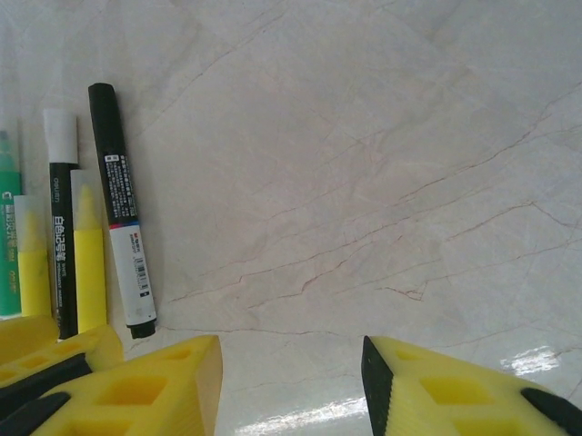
In image coordinates where y increases downward, which object has the bigger y value: the yellow highlighter at column 89, row 261 or the black cap at column 142, row 331?
the black cap
Within the frame, could more equal-width items be lined up side by side to the right of the black cap at column 142, row 331 than to its left?
yes
